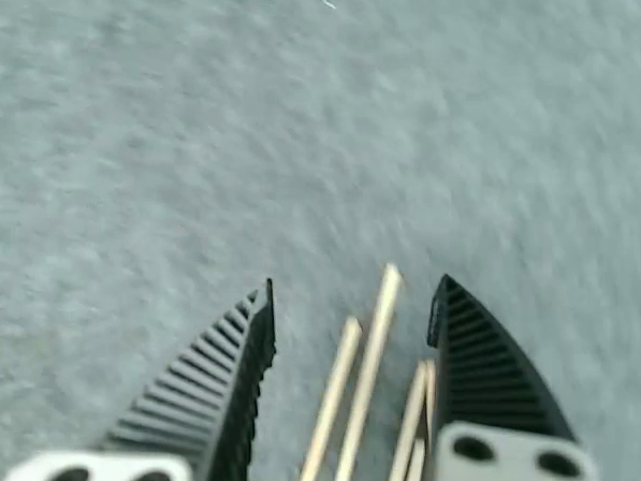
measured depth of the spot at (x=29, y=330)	20.2 cm.
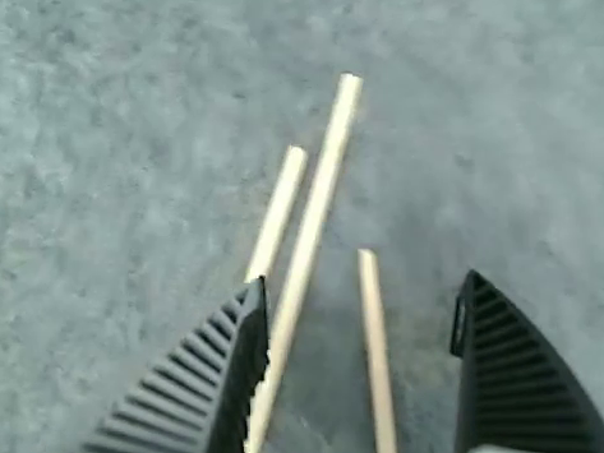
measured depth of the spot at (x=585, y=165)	20.6 cm.
